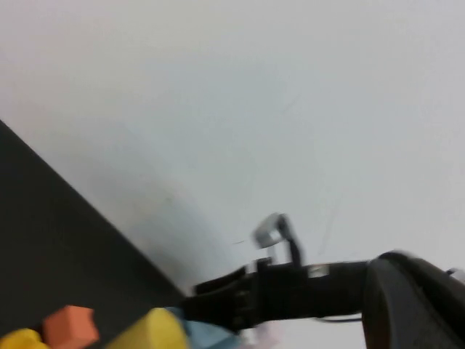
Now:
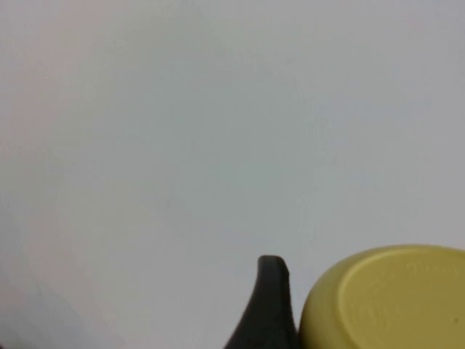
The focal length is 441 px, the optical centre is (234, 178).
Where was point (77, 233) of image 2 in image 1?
[205, 160]
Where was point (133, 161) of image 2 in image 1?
[252, 82]
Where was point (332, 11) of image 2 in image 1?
out of view
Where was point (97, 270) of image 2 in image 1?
[226, 194]
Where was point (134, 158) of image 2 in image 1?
[254, 79]
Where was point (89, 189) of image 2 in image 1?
[212, 116]
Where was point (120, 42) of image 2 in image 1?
out of view
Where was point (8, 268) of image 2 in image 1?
[147, 196]
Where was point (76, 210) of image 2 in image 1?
[202, 138]
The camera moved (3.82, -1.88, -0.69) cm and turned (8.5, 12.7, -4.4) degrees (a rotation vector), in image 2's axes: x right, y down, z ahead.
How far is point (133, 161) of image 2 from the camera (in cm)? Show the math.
Match in image 1: (252, 82)
Lens distortion: small
Corrected for the turn = (252, 82) rotated by (-8.5, -12.7, 4.4) degrees = (159, 146)
Disparity in x = 159 - 133 = 26 px
Pixels from centre = 159 - 234 = -75 px
Depth = (focal length * move right - pixels from centre * move ahead) / disparity = (441 * 3.82 - (-75) * (-0.69)) / 26 = (1684.62 - 51.75) / 26 = 1632.87 / 26 = 62.8 cm
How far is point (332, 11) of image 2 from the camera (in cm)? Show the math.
Match in image 1: out of view, so can't triangulate
Estimated depth: about 54.1 cm
